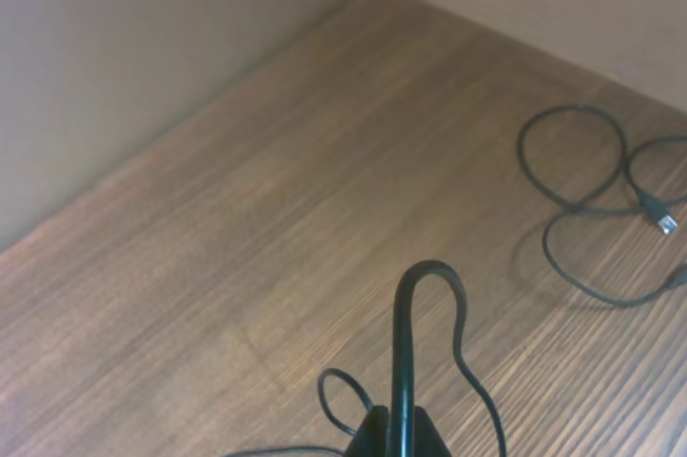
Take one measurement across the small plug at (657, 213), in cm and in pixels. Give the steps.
Real size ≈ 5.2 cm
Edges: (635, 190), (674, 230)
Size in the image = √((674 − 635)² + (230 − 190)²) = 56 px
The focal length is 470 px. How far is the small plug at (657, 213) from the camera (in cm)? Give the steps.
Distance = focal length × real size / size in the image = 470 × 5.2 / 56 = 43.6 cm
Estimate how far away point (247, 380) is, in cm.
41.2
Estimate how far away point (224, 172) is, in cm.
54.5
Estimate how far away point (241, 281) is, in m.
0.47
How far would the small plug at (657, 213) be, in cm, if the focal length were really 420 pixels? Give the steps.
Distance = focal length × real size / size in the image = 420 × 5.2 / 56 = 39.0 cm
